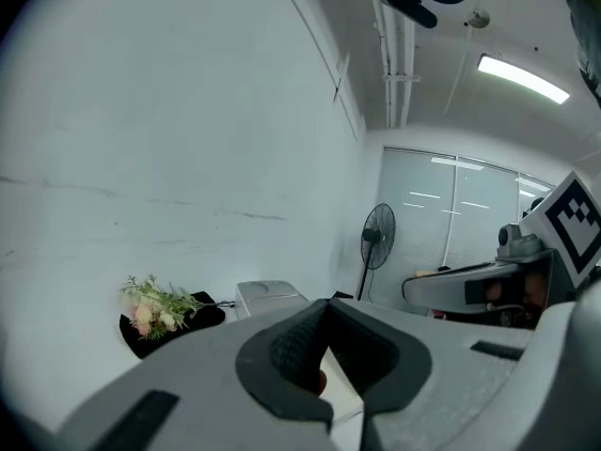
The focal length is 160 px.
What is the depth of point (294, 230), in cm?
94.8
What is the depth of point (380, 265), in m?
1.926
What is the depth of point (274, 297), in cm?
46.5
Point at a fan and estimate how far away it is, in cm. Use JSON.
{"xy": [378, 234], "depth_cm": 187.1}
